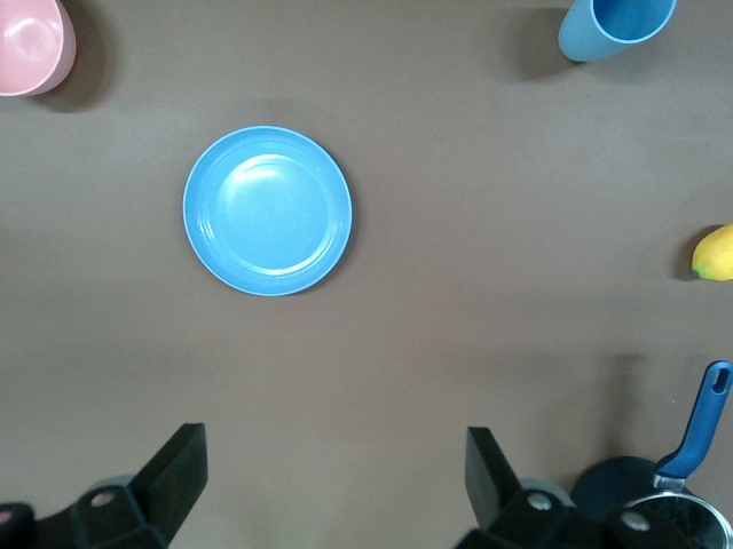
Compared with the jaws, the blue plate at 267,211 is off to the left.
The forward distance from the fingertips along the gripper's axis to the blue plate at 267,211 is 392 mm.
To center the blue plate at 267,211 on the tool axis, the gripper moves 110 mm left and 95 mm up.
